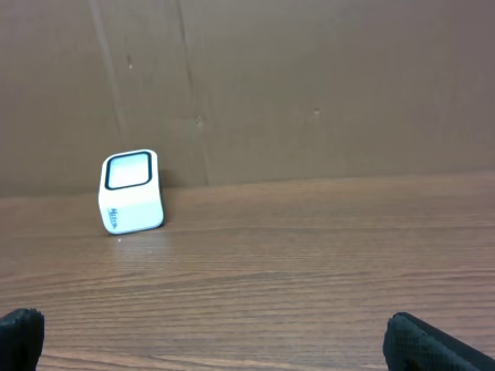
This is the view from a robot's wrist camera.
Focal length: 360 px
(1) Tell me how far into the scene the scanner sits, measured from the camera.
Solution: 51.6 cm.
(2) For a two-finger grasp, how wide is the scanner?
Solution: 8.9 cm.
